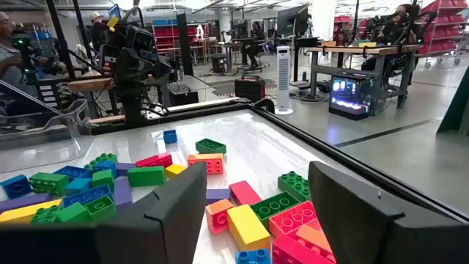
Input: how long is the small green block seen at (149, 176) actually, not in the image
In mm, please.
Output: 61
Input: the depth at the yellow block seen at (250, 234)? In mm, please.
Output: 259
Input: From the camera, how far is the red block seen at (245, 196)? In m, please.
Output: 0.336
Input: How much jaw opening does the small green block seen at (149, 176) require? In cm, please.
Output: 3.2
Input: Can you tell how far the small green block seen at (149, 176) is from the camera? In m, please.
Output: 0.405
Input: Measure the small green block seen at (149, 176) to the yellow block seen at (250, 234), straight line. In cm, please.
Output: 22.2
